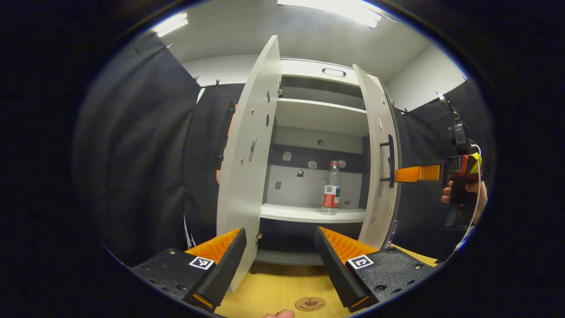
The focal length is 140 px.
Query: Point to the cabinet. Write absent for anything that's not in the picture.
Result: (320, 117)
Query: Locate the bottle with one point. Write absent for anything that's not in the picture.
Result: (332, 187)
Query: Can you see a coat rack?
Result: no
